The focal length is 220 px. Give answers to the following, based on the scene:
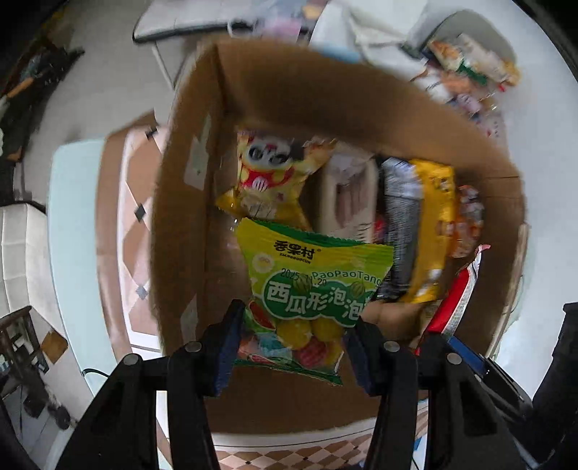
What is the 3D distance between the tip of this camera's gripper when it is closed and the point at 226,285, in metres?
0.09

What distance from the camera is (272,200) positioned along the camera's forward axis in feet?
0.51

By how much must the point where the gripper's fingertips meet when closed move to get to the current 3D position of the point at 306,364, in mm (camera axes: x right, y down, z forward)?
(8, 25, -31)

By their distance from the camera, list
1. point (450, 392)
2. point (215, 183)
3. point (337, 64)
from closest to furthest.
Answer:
point (450, 392), point (337, 64), point (215, 183)

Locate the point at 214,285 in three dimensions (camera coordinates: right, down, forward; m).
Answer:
(-0.070, 0.037, 0.195)

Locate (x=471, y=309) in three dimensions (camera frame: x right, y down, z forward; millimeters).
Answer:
(236, 84, 209)

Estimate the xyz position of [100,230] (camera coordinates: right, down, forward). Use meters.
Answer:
(-0.197, -0.015, 0.168)

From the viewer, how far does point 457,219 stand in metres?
0.19

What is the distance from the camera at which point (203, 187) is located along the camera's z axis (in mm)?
148

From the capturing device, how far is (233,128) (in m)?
0.17

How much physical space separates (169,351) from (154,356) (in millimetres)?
151

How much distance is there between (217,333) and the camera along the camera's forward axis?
3.28 inches

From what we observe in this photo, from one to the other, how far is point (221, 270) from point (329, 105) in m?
0.16

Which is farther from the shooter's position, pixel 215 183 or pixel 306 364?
pixel 215 183

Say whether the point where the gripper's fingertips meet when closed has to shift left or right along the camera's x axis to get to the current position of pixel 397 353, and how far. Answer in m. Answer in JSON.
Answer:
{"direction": "right", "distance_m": 0.039}

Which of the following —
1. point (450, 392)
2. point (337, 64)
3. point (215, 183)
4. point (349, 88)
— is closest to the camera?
point (450, 392)

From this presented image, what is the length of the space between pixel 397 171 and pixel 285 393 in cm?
22.6

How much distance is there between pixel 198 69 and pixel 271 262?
3.97 inches

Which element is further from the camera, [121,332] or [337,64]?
[121,332]

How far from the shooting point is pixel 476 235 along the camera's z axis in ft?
0.64

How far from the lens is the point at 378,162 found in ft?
0.61

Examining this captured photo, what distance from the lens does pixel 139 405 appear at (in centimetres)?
4.4

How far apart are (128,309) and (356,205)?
0.25 meters

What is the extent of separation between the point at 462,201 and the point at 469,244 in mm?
52

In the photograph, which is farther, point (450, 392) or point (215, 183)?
point (215, 183)

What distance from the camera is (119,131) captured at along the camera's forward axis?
160mm

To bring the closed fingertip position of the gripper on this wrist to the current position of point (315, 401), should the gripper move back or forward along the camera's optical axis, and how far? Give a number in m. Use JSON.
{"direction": "forward", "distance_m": 0.025}
